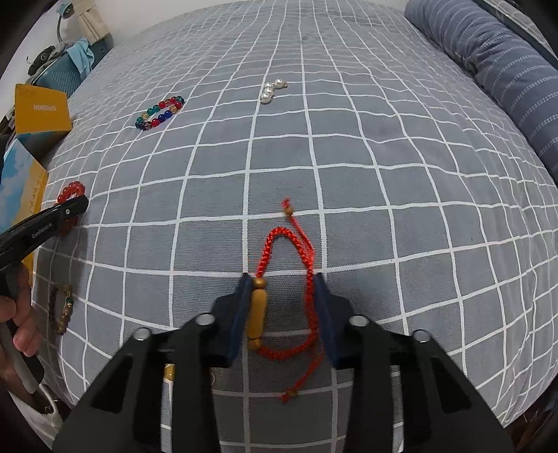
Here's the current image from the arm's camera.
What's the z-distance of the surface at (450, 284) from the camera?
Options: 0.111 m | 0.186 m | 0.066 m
0.111 m
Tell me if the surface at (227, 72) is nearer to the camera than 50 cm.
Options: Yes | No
Yes
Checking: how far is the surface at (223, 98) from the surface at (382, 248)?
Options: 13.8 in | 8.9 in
8.9 in
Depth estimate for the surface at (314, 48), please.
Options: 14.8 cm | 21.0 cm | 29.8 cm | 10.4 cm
29.8 cm
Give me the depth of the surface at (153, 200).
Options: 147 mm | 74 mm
147 mm
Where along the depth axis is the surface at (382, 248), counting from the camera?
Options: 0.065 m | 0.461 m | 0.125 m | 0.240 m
0.125 m
